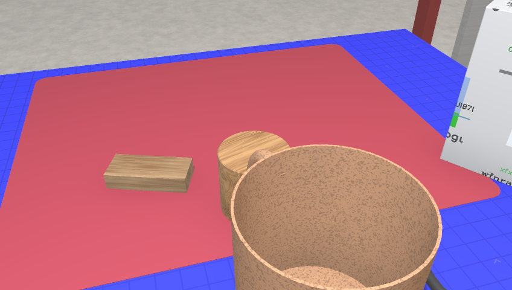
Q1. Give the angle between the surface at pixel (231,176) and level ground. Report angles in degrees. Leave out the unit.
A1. 90

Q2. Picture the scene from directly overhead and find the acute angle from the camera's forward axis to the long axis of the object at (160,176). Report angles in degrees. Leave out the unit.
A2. 85

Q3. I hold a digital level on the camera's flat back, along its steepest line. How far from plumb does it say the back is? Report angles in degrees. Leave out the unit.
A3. 35

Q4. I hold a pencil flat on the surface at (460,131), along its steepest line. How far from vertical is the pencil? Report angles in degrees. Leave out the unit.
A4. 0

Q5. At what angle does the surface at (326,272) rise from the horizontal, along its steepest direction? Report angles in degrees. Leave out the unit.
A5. 0

